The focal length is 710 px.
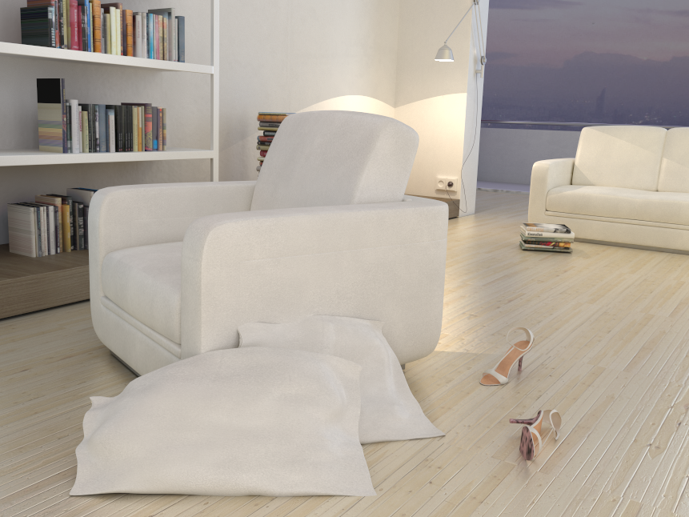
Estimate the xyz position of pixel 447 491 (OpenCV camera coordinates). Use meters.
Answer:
(0.24, 0.53, 1.64)

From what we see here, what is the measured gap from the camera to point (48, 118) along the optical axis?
130 inches

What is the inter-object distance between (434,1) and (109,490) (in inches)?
217

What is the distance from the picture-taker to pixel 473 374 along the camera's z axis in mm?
2395

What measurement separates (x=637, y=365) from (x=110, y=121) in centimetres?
259

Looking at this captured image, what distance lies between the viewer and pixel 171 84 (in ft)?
14.0

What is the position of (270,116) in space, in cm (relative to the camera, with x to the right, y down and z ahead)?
(-48, -92, 458)

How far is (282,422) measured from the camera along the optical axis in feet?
5.44

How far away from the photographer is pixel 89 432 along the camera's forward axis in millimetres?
1711

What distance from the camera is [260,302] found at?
6.14 feet

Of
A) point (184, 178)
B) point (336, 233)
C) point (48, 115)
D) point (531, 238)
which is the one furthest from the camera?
point (531, 238)

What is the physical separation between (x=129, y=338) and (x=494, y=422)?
113 centimetres

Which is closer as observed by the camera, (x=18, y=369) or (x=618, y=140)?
(x=18, y=369)

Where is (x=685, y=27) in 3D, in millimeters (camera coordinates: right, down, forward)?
(6119, -4145, 12701)

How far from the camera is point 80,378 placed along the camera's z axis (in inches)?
87.8

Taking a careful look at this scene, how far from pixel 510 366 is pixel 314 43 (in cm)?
368

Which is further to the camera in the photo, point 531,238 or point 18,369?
point 531,238

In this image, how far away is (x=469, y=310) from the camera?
10.6 ft

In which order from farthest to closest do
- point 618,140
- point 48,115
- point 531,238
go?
point 618,140
point 531,238
point 48,115

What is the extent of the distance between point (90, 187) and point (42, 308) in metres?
1.13

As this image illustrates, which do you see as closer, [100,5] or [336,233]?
[336,233]

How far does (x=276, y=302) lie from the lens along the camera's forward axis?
1902 mm

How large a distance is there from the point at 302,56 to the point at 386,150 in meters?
3.31
